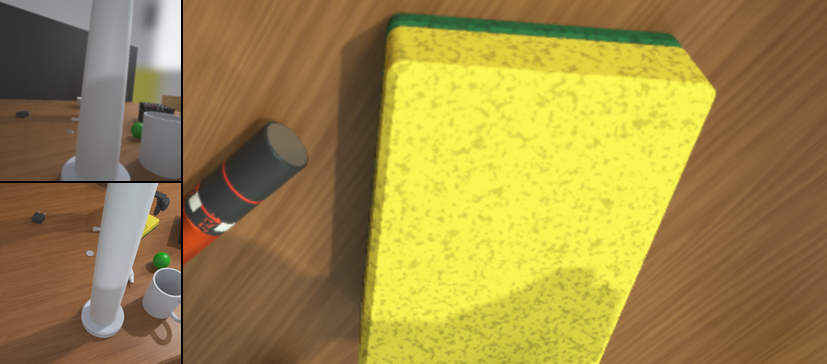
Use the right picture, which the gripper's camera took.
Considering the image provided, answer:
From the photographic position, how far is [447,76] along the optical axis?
0.133 metres

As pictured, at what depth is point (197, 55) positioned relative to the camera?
148 mm

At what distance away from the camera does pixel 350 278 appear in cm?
20.1

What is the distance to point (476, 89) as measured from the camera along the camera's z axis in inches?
5.35

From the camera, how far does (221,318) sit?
204mm

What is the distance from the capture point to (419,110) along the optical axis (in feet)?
0.449

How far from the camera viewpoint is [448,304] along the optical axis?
175mm
